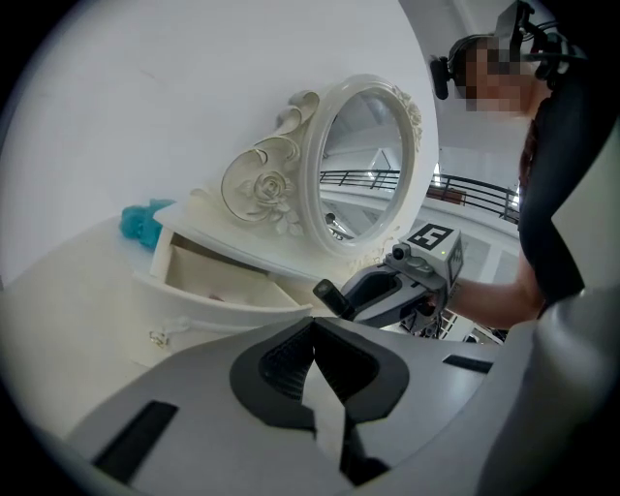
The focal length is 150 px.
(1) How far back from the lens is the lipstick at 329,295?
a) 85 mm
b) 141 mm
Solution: b)
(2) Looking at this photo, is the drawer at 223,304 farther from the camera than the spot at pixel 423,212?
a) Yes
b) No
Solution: b)
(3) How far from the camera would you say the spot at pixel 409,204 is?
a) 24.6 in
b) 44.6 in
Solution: a)
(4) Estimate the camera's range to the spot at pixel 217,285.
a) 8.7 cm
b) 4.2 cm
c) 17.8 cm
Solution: c)
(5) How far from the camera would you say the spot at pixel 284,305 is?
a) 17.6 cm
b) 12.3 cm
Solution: a)
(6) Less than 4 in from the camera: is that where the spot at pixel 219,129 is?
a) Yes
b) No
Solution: b)
